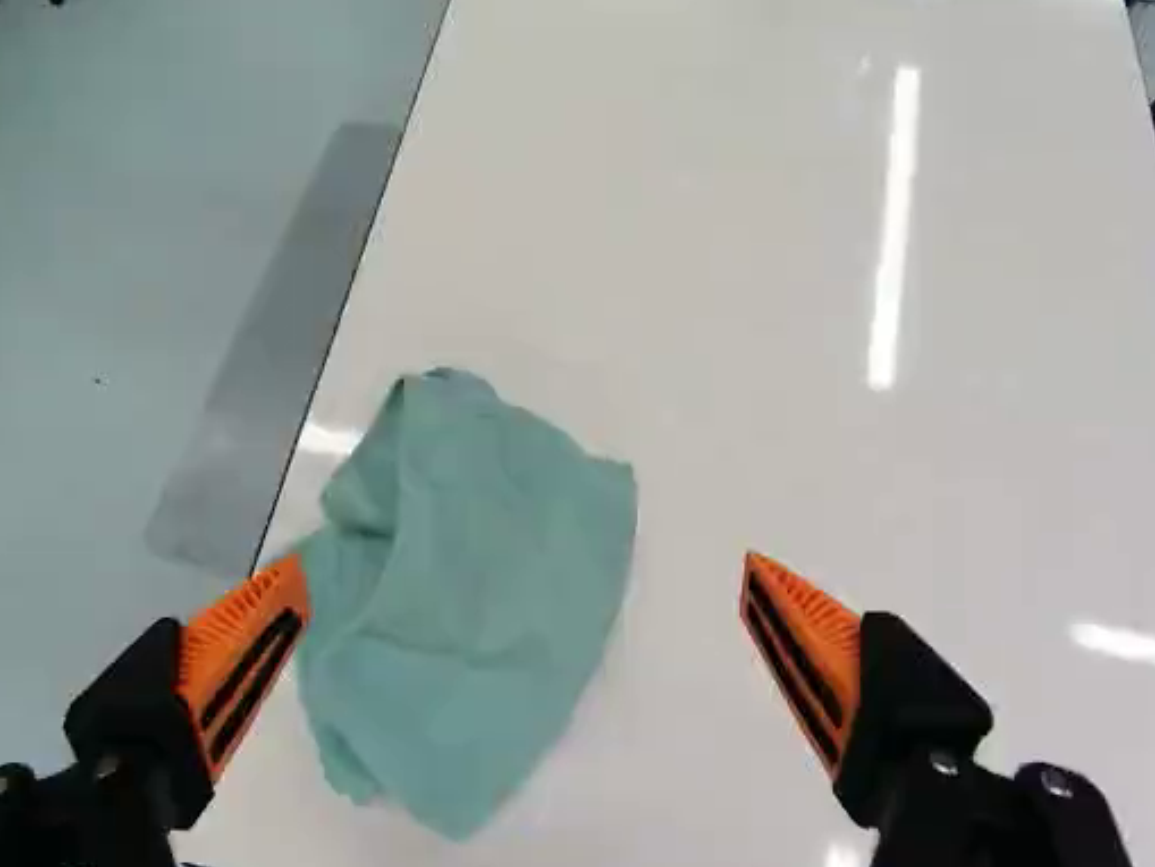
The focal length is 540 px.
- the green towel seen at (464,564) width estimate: 18 centimetres.
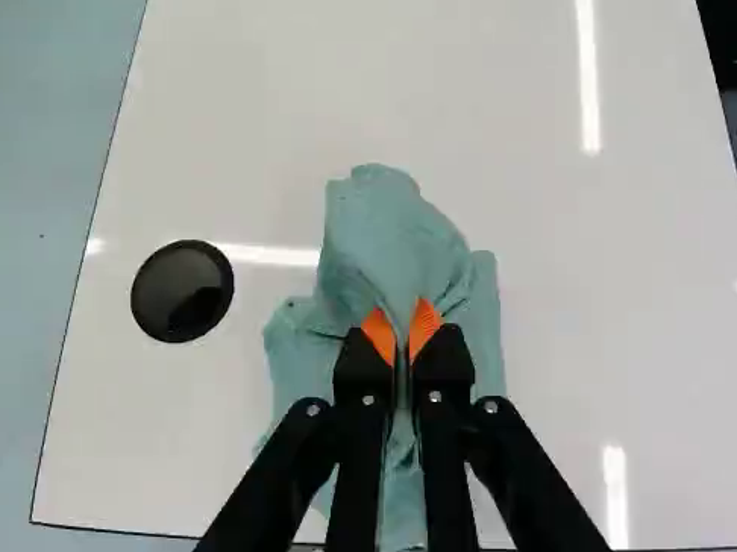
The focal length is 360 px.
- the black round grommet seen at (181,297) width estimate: 9 centimetres.
